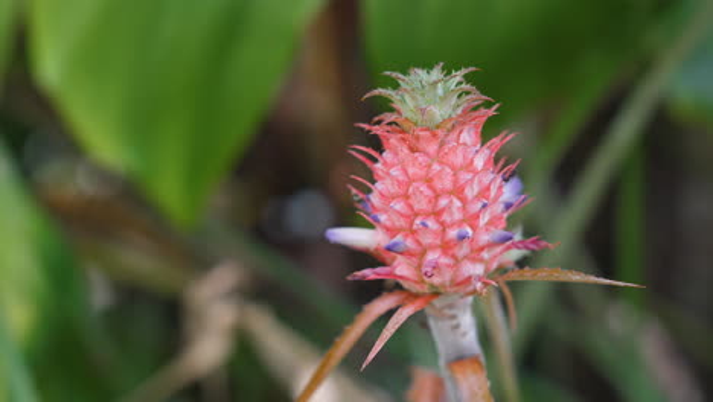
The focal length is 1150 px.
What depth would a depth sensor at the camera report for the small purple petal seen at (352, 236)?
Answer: 401 mm
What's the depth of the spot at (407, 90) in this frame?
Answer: 375 mm
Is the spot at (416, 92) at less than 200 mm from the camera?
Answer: No
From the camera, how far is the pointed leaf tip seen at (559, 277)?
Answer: 361 mm
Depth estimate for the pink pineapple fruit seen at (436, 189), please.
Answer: 383 mm
